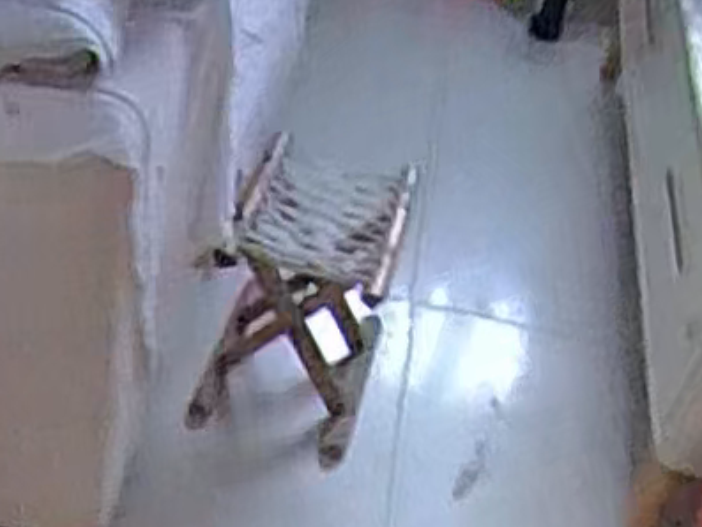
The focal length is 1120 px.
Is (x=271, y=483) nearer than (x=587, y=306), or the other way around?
(x=271, y=483)

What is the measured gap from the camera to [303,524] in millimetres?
1487

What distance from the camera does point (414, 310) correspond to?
1.834 meters

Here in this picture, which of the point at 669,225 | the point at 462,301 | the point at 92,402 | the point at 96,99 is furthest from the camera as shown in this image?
the point at 462,301

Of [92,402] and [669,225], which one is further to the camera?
[669,225]

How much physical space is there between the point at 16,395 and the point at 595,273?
123.9 cm

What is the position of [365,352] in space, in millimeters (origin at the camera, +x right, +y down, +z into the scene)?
(22, 139, 1743)

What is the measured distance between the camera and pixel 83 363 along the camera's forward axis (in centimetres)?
115.6

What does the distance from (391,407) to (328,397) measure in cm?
9.8

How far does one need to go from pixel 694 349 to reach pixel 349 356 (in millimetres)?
540

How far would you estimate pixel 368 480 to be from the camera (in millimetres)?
1547

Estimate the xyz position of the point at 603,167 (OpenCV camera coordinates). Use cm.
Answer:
(53.0, -20.2, 237.7)

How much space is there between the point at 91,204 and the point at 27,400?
315 millimetres

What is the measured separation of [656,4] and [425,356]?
980mm

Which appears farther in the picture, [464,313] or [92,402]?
[464,313]

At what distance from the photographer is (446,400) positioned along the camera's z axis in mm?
1746

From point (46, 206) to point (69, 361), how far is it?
0.757 ft

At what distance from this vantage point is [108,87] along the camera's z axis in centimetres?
93.8

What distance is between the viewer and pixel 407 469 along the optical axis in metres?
1.603

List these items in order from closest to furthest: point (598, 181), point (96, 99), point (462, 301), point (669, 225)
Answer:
point (96, 99) < point (669, 225) < point (462, 301) < point (598, 181)

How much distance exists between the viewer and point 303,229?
146.3cm

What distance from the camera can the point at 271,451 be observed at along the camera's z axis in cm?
156.0

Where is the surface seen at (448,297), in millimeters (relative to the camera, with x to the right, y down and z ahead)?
(166, 59, 1918)
